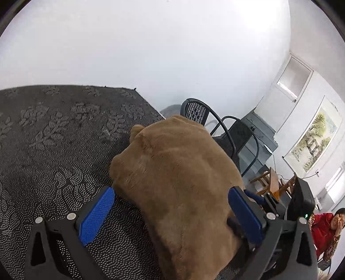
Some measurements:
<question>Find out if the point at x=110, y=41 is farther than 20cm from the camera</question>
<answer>yes</answer>
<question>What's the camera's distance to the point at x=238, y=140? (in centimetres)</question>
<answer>I'd estimate 156cm.</answer>
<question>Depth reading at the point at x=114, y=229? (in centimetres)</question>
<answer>Close to 14cm.</answer>
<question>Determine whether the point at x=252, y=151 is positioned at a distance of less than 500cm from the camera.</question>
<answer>yes</answer>
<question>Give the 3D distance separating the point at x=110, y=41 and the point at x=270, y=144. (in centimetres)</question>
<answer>Roughly 313cm in a straight line.</answer>
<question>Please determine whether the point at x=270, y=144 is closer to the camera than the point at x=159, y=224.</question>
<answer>no</answer>
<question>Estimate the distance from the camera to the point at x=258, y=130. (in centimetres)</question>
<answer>I'd say 253cm.</answer>
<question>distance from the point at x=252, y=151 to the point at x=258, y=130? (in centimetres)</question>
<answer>Somewhere around 59cm.</answer>
